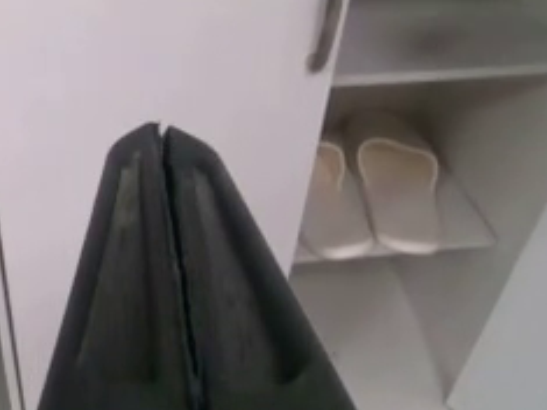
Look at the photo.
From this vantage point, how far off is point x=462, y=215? 0.851 metres
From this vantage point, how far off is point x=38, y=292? 0.616 metres
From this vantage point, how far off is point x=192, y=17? 0.483 metres
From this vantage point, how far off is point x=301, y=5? 0.500 metres
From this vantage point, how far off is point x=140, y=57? 0.490 metres
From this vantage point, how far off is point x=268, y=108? 0.548 metres
